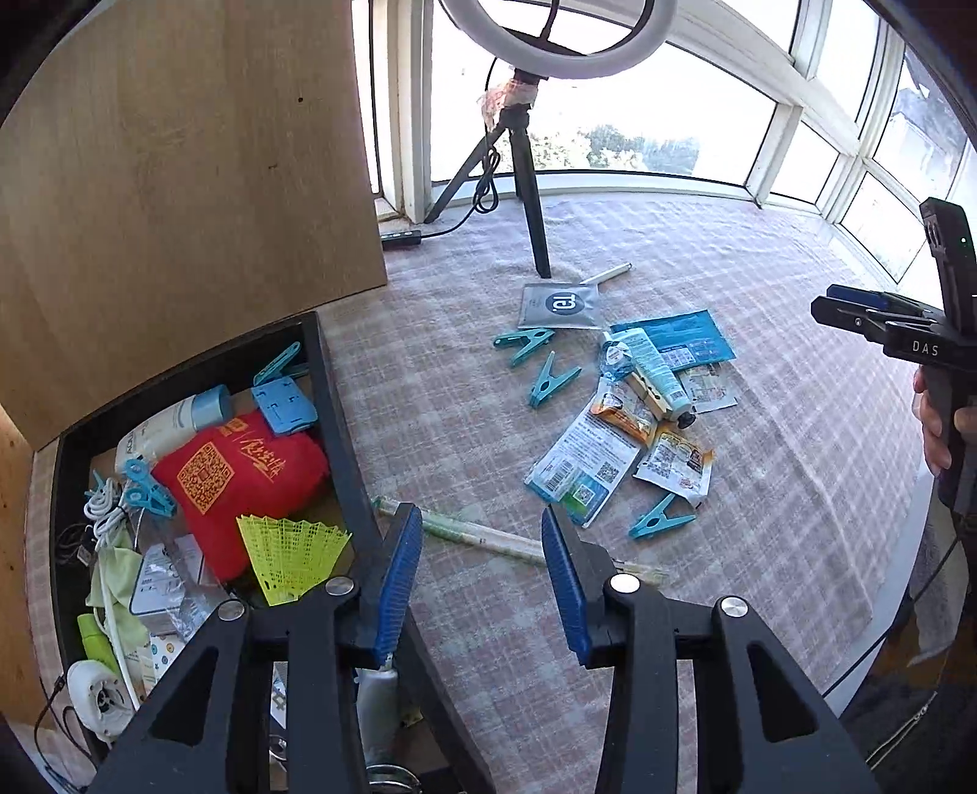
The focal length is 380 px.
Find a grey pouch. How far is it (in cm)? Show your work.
Location: (551, 304)
Endpoints: (521, 305), (598, 306)
Span in the image = √((598 − 521)² + (306 − 305)²) = 77 px
True span ≈ 7.3 cm
Distance from the camera = focal length × true span ÷ span in the image = 380 × 7.3 ÷ 77 = 36.0 cm
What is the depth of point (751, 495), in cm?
25.9
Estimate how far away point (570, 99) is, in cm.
39.8
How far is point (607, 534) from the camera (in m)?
0.241
